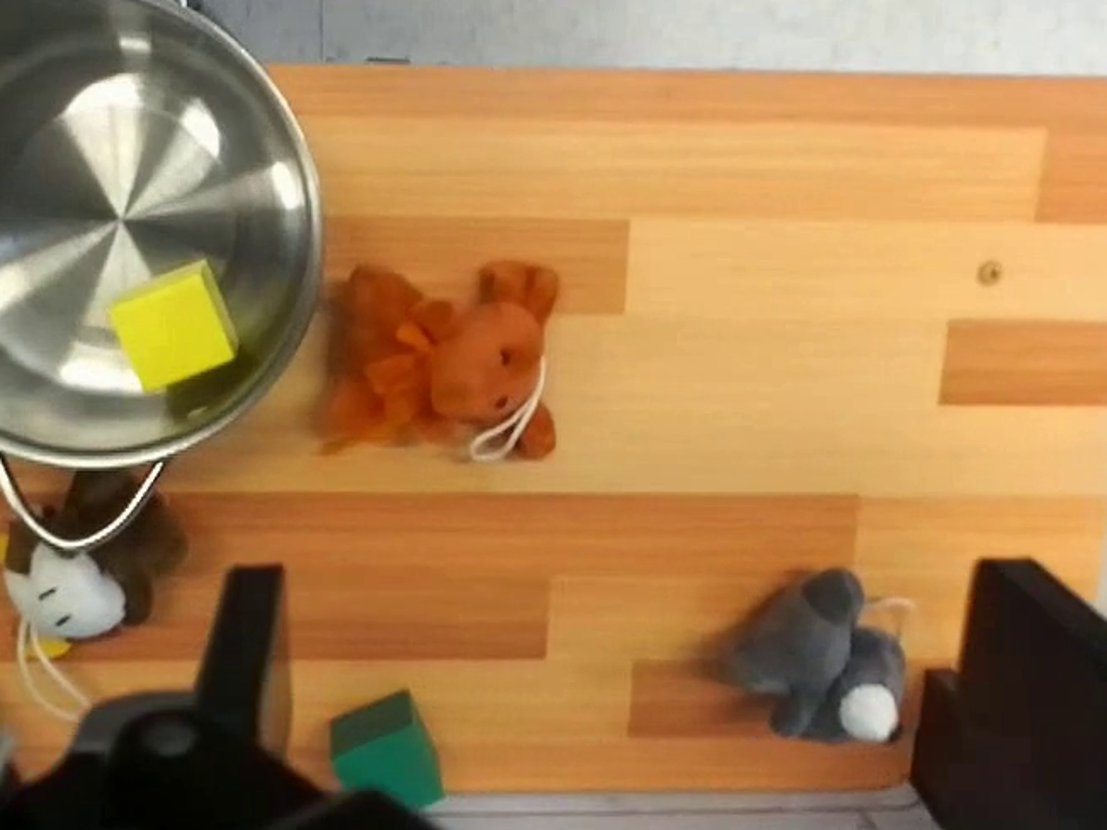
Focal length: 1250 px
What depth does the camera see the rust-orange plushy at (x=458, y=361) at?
39.3 centimetres
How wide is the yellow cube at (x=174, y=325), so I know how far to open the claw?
3.4 centimetres
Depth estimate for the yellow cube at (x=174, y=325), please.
38.2 centimetres
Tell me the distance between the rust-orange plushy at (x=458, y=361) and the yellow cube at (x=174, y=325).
8.8 centimetres
